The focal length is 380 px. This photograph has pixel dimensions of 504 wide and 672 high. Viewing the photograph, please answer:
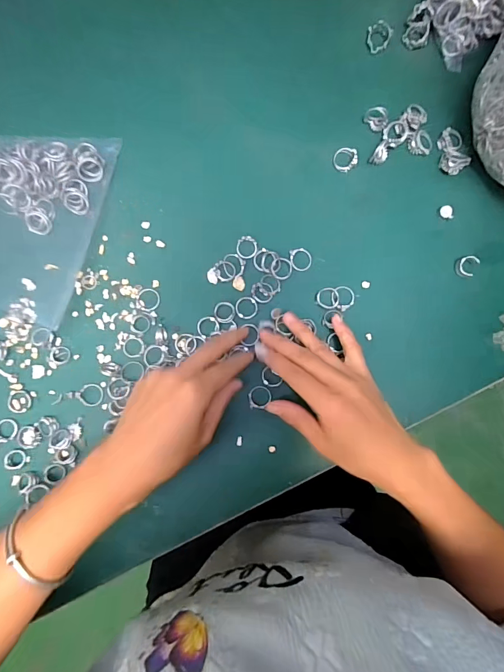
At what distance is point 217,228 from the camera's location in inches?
14.15

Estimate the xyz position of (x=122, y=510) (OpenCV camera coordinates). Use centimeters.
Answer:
(-8.9, 11.9, 25.8)

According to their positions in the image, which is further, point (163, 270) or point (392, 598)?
point (163, 270)

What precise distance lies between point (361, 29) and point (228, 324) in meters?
0.313

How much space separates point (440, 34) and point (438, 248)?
209 millimetres

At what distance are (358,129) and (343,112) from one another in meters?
0.023

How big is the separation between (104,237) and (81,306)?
6.9cm

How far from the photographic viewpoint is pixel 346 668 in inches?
7.44

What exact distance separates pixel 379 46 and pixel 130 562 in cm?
53.7

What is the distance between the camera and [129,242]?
0.360 meters

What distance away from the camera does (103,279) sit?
0.358m

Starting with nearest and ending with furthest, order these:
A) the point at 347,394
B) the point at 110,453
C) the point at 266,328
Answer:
the point at 110,453 → the point at 347,394 → the point at 266,328

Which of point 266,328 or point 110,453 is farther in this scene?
point 266,328

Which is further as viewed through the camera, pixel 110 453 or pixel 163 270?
pixel 163 270

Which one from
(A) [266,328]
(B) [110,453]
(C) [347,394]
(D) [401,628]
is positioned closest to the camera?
(D) [401,628]

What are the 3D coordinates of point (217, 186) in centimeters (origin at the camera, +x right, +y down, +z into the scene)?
(-3.3, -14.3, 36.4)

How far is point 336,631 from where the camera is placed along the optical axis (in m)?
0.202

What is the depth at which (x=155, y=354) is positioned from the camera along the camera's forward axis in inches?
13.72

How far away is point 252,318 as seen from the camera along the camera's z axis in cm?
35.4

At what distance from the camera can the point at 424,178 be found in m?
0.365

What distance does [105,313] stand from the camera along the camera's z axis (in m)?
0.356

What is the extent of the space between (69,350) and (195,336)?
0.119 m

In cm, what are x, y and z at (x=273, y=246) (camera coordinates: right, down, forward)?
(2.0, -8.5, 35.9)
